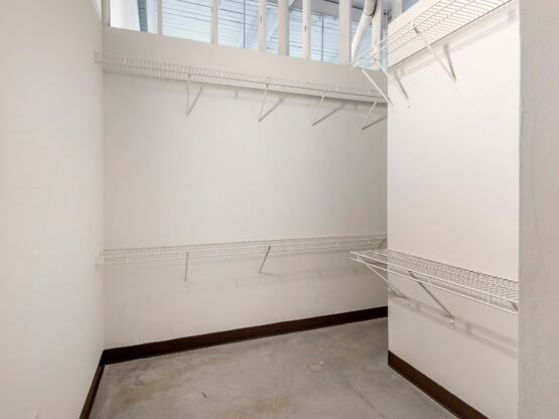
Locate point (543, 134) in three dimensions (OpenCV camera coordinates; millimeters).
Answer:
(338, -96, 414)

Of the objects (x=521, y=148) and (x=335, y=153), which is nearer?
(x=521, y=148)

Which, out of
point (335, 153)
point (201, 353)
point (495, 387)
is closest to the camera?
point (495, 387)

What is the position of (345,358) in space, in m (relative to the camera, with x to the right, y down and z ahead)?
(0.47, 1.04, 2.32)

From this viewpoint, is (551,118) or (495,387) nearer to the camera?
(551,118)

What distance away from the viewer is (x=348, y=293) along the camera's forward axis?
9.68ft

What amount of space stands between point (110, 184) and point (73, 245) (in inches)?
33.2

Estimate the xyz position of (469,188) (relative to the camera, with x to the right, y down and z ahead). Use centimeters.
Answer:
(93, -10, 160)

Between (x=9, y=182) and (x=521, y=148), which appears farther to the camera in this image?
(x=9, y=182)

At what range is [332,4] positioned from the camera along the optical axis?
3.61 meters

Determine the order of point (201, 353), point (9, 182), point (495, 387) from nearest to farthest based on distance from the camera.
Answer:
point (9, 182) → point (495, 387) → point (201, 353)

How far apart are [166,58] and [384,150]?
1.93 metres

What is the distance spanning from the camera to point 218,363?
227 cm

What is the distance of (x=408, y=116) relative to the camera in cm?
198

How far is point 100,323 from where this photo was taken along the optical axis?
216 cm

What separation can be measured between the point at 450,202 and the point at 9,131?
1806mm

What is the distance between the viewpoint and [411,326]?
6.55 ft

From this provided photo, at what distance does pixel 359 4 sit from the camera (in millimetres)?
3768

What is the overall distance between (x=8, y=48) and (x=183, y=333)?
2.02 meters

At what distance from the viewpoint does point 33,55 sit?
3.62 ft

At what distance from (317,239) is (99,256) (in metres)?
1.58

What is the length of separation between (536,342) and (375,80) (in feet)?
9.39

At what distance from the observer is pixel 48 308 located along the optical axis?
1.20 metres
